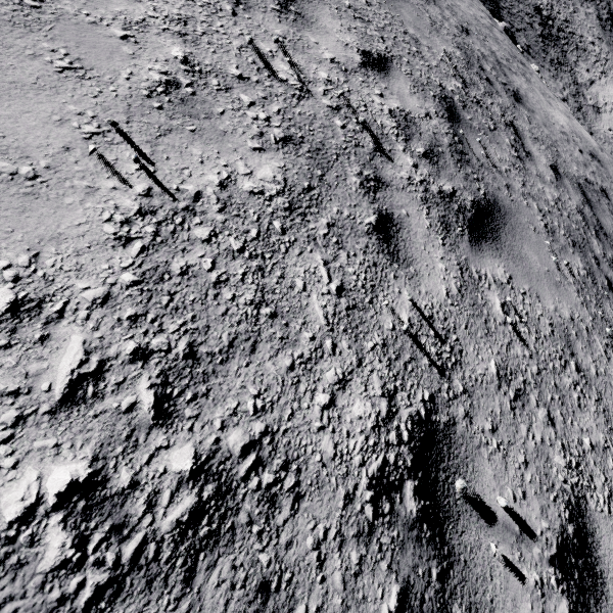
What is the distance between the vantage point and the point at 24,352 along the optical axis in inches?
36.0

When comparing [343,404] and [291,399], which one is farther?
[343,404]

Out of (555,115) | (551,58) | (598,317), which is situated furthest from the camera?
(551,58)

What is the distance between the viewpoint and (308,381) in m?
1.35

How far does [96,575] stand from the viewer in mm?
819

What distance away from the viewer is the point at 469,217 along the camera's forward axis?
2818 mm

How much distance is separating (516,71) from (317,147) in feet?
32.4

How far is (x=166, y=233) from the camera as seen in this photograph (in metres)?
1.29

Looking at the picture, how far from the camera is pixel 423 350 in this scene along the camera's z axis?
1.79m

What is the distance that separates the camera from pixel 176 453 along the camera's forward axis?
1010 millimetres

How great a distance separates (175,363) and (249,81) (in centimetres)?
186

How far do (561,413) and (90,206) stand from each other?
2922 mm

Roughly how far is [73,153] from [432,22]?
6.70 metres

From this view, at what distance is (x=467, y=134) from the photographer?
149 inches

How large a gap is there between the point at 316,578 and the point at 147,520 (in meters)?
0.57

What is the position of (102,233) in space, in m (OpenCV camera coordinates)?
(-0.74, -0.27, 1.16)

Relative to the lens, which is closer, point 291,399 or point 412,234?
point 291,399

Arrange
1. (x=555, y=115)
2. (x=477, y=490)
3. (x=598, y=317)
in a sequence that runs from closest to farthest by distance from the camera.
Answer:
(x=477, y=490) < (x=598, y=317) < (x=555, y=115)

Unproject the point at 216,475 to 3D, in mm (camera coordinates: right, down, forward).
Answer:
(-287, 534, 1042)

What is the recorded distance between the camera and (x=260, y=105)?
197cm

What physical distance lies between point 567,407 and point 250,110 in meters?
2.85

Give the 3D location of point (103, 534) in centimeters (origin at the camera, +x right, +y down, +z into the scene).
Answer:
(-53, 59, 85)

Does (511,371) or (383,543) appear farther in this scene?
(511,371)
